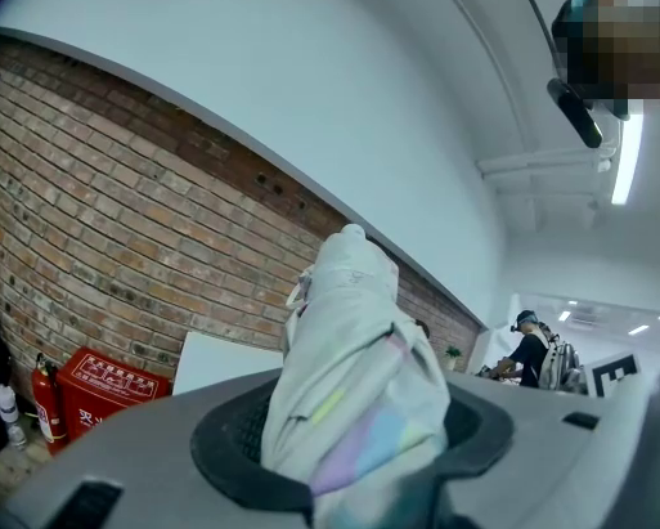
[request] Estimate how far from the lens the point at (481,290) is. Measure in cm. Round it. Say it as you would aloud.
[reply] One hundred eighty centimetres
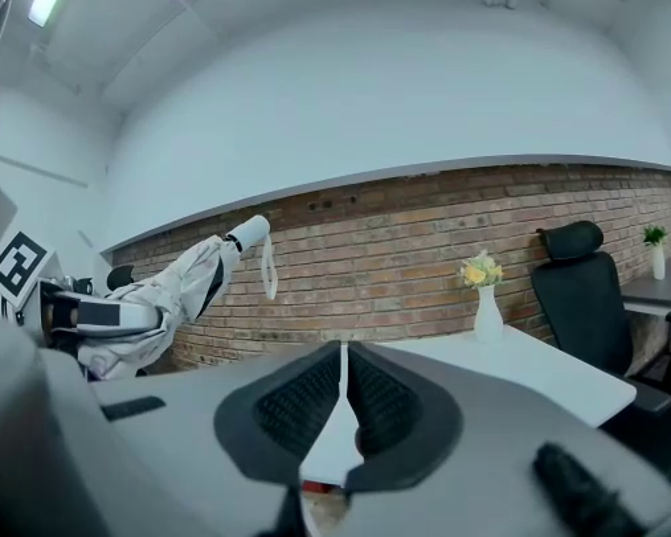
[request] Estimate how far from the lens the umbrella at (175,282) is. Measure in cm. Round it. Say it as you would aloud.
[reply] Eighteen centimetres
